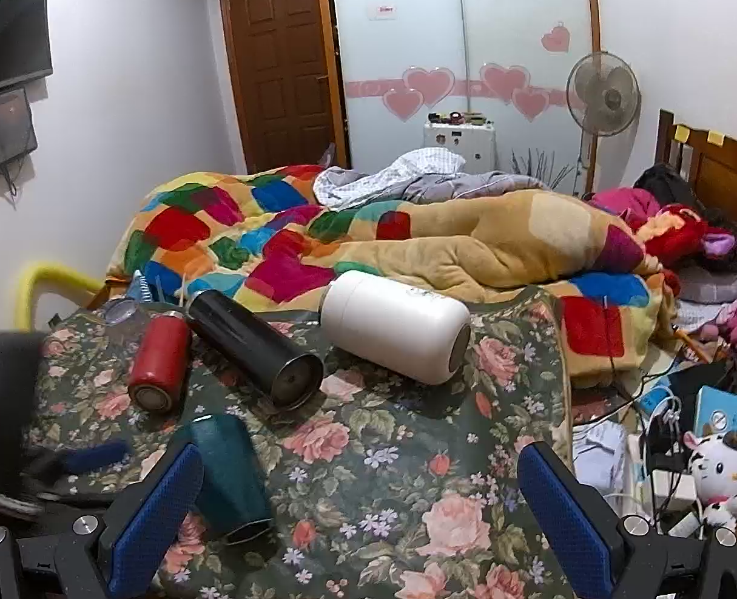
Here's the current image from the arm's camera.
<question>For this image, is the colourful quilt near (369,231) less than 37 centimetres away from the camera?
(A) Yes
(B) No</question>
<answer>B</answer>
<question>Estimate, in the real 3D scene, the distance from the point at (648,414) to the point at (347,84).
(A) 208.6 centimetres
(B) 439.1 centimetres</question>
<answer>A</answer>
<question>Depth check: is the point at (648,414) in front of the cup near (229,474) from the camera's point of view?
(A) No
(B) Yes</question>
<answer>A</answer>
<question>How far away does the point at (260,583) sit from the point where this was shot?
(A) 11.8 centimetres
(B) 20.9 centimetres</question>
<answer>B</answer>
